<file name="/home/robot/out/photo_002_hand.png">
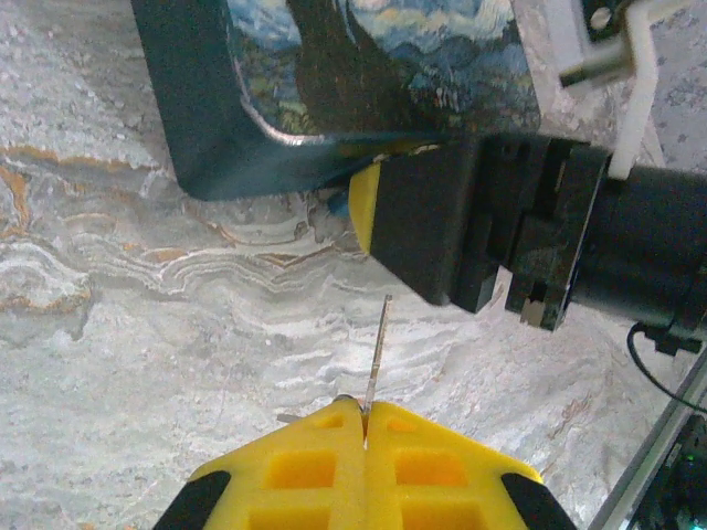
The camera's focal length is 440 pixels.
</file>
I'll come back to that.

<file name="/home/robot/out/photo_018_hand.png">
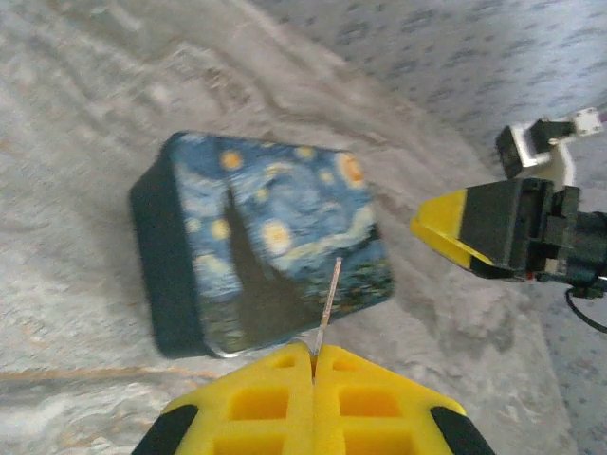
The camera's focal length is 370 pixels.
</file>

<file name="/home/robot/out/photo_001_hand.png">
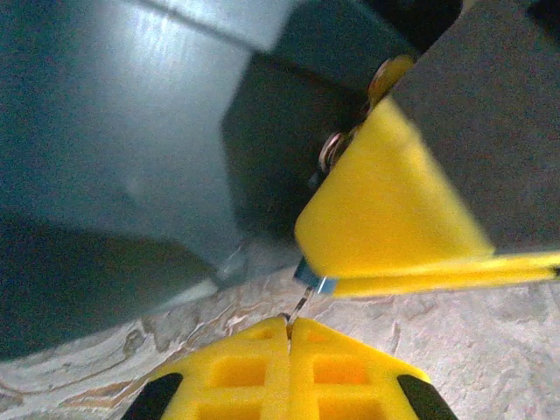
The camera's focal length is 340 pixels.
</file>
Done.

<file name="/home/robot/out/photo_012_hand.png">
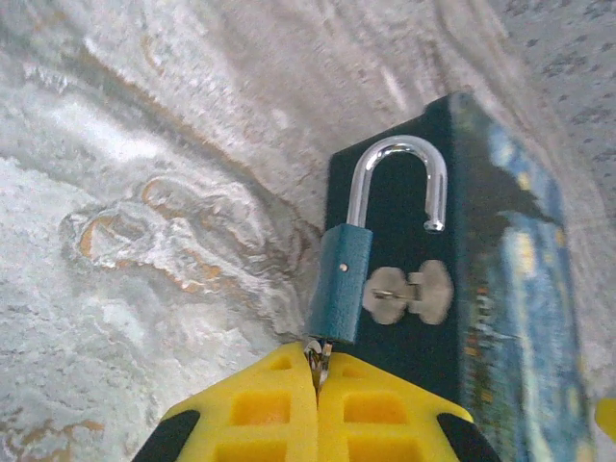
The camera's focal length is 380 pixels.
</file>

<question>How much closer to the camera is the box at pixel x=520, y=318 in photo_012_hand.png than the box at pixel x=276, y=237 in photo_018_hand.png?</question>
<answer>8.1 cm</answer>
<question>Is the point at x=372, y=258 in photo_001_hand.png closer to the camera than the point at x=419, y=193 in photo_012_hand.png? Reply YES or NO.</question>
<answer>YES</answer>
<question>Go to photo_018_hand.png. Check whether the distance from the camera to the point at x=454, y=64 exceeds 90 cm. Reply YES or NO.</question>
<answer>NO</answer>
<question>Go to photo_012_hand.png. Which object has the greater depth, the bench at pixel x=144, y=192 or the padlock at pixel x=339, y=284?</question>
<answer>The bench</answer>
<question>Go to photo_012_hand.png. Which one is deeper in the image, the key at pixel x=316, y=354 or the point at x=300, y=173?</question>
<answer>The point at x=300, y=173</answer>
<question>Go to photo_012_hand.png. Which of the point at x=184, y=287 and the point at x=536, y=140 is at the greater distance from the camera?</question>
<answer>The point at x=536, y=140</answer>
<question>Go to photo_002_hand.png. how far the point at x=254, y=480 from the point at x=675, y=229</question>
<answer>14.3 cm</answer>
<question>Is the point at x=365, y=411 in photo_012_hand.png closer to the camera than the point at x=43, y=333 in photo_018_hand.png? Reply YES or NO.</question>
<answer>YES</answer>
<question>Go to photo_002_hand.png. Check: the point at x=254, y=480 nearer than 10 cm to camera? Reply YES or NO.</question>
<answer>YES</answer>
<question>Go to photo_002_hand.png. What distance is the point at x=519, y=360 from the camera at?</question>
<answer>30.8 cm</answer>
